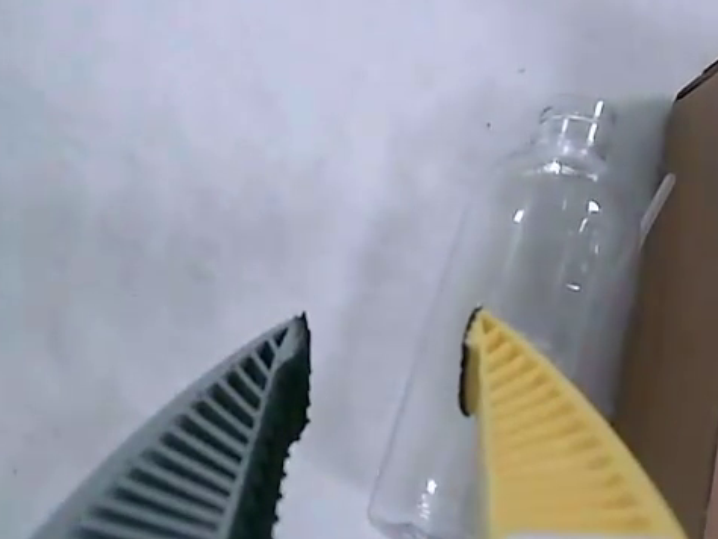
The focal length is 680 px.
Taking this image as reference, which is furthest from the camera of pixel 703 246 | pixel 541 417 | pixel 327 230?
pixel 327 230

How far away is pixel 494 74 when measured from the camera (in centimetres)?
18.9

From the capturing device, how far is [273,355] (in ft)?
0.388

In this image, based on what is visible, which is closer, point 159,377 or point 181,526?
point 181,526

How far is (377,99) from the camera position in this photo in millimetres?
185

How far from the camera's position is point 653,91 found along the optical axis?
7.57 inches

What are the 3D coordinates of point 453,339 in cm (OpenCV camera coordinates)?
(2.4, 1.8, 17.7)

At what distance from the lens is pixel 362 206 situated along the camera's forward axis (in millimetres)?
180

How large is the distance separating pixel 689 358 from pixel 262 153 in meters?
0.112

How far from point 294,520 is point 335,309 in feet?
0.168

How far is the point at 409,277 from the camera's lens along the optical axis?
178 mm

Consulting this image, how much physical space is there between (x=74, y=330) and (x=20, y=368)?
15 mm

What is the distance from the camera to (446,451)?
17.2 cm

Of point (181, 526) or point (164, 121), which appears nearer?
point (181, 526)

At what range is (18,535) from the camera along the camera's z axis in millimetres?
161

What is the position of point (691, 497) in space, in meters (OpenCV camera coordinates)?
(0.064, 0.044, 0.134)

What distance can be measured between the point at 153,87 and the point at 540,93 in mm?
105

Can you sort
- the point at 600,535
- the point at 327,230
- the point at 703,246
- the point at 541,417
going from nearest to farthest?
the point at 600,535 < the point at 541,417 < the point at 703,246 < the point at 327,230

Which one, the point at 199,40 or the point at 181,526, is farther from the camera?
the point at 199,40

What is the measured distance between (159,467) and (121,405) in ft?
0.262

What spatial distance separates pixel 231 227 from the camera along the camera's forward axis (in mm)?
176

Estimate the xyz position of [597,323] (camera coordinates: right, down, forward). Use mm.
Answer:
(62, 14, 180)

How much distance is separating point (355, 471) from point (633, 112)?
124 mm
